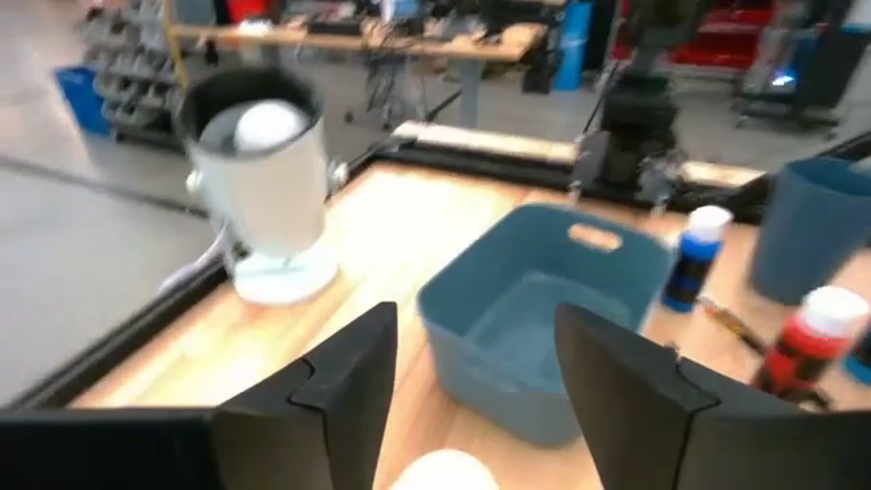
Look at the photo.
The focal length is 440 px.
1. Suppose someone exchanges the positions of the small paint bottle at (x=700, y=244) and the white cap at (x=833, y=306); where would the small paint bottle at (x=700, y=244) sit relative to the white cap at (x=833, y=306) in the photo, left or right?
Right.
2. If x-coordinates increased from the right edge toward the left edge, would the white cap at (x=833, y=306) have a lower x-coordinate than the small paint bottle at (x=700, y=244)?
Yes.
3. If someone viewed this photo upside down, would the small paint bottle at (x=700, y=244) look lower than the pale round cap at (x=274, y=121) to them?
No.
